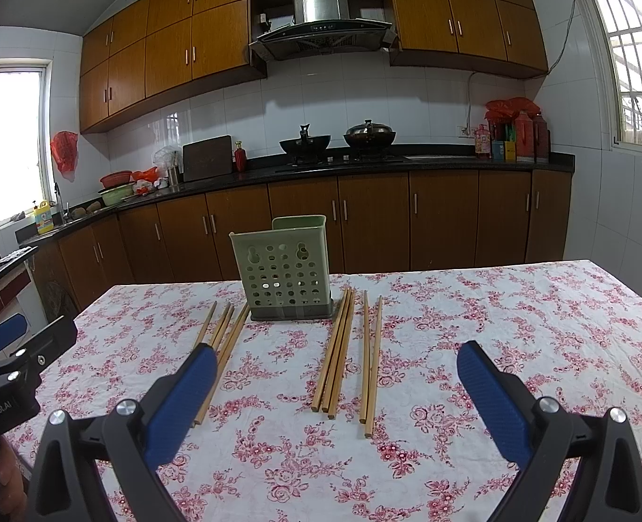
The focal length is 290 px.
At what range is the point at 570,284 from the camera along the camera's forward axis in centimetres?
41.0

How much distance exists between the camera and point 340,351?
349 mm

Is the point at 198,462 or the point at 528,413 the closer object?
the point at 528,413

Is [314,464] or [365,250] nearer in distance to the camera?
[314,464]

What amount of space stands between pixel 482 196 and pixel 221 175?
1.698 meters

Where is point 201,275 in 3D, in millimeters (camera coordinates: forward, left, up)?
(1744, 766, -89)

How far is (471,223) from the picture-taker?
4.877ft

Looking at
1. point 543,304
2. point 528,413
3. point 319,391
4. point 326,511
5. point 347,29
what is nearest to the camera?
point 528,413

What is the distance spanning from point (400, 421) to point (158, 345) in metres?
0.363

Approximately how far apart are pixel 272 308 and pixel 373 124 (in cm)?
147.7

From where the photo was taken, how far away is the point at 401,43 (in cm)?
131.2

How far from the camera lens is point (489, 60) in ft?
4.250

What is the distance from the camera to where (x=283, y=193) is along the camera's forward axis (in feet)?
4.984

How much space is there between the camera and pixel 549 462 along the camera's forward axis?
1.55 inches

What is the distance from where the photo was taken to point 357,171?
1446mm

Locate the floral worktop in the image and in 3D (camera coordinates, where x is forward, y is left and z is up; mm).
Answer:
(528,335), at (312, -283, -102)

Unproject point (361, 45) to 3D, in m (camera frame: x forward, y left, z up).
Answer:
(1.527, -0.243, 1.440)

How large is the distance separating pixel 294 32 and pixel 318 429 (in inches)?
71.06
